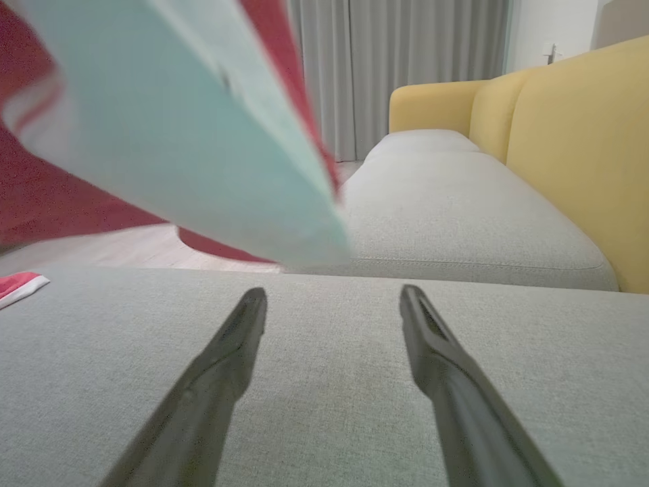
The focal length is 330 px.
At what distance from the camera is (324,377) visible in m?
0.242

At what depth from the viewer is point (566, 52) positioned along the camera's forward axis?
1.633m

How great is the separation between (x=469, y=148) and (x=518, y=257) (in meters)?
1.199

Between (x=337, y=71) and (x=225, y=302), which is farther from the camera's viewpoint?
(x=337, y=71)

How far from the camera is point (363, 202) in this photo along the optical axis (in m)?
0.768

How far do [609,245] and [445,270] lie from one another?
30.0 cm

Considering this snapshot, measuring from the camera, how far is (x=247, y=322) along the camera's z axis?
91 mm

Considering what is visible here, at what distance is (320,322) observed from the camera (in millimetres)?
309

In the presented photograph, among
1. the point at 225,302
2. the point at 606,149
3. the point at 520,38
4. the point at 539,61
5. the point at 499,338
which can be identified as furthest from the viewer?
the point at 520,38

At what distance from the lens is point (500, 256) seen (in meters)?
0.516

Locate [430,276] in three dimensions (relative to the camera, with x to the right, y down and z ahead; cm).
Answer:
(16.9, 5.4, 52.9)

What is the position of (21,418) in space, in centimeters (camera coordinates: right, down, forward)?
(-22.0, 12.6, 22.6)

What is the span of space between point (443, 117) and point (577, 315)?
8.218 ft

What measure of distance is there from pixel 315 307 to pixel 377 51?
3.514 meters

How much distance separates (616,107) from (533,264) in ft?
1.185

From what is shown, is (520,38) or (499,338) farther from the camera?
(520,38)

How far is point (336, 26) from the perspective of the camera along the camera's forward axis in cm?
325.8

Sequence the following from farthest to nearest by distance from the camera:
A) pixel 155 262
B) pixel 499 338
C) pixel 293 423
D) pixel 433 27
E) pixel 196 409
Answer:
1. pixel 433 27
2. pixel 155 262
3. pixel 499 338
4. pixel 293 423
5. pixel 196 409

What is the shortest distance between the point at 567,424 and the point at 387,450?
0.378ft

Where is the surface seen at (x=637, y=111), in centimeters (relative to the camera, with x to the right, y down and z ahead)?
(50.8, -21.5, 53.2)

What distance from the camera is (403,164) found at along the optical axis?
118.1 centimetres

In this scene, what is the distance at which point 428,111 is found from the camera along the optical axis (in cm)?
253.8
